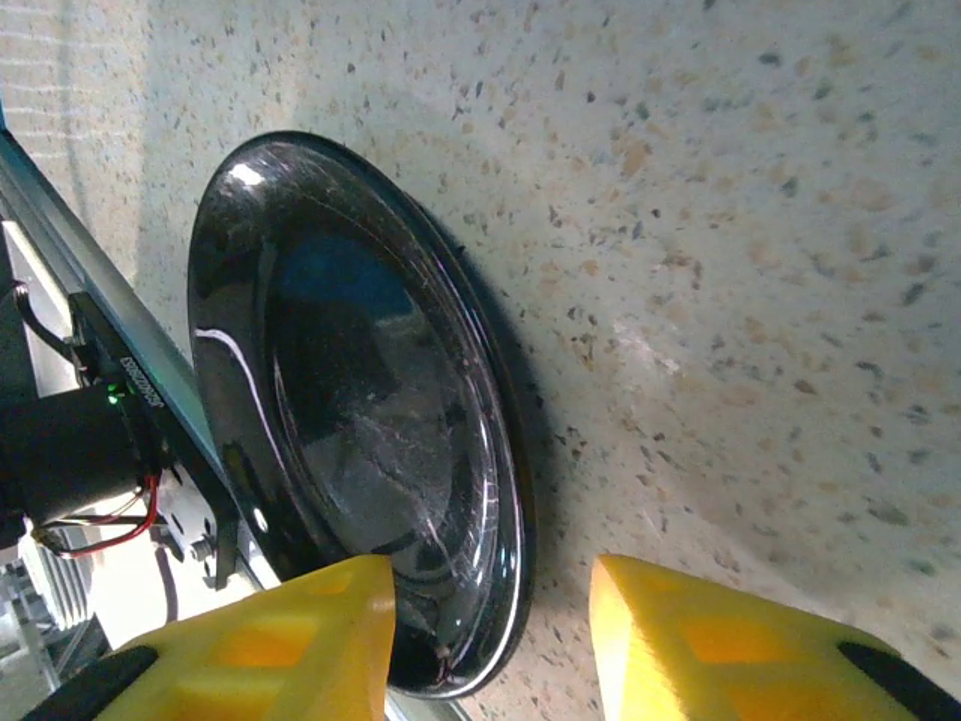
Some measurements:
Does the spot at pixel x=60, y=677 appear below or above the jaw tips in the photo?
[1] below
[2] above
[1]
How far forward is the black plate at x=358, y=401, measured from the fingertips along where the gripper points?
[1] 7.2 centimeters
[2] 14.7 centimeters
[1]
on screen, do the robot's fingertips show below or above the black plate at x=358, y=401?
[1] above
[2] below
[2]
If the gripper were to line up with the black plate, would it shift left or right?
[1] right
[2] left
[2]
